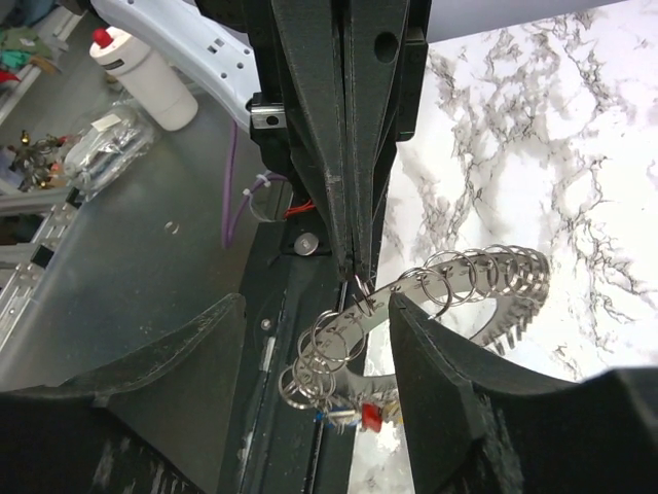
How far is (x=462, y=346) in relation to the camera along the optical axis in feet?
0.302

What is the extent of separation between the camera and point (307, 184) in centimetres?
18.1

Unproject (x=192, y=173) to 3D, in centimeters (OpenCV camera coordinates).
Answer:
(-21.6, -11.7, 62.5)

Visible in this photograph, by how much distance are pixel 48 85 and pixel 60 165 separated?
2.659 ft

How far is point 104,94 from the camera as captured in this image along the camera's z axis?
2.548 meters

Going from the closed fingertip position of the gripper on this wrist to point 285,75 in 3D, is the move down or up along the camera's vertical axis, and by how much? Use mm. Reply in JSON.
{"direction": "up", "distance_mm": 89}

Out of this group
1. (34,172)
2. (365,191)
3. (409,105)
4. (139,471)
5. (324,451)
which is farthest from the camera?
(34,172)

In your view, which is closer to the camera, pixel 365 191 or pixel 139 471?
pixel 139 471

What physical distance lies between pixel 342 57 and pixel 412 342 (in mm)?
97

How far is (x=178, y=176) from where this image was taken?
0.634 meters

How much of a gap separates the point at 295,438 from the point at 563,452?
14.31 inches

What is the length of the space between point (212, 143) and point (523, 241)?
0.485 meters

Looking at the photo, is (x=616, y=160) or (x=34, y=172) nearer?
(x=616, y=160)

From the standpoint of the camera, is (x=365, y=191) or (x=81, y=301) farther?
(x=81, y=301)

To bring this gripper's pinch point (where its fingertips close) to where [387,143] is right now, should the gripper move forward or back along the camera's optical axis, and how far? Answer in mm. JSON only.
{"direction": "forward", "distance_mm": 39}

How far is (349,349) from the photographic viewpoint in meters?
0.164

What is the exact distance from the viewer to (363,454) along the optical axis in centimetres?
34.0

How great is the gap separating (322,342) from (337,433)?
0.232 meters

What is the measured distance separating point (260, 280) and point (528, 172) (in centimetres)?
31.6

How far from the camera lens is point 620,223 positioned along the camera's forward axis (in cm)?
36.0

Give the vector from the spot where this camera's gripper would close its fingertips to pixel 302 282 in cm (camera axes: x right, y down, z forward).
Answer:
(-2.6, 1.7, 30.1)

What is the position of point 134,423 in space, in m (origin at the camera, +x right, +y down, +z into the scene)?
(-0.032, 0.028, 0.065)

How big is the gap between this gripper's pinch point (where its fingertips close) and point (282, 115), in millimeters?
95

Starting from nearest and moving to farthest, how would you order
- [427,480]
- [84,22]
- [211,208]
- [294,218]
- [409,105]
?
[427,480] < [409,105] < [294,218] < [211,208] < [84,22]

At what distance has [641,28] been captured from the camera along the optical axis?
0.463 m

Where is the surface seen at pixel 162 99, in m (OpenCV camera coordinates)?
(-0.276, -0.245, 0.656)

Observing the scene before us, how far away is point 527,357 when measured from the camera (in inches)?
13.07
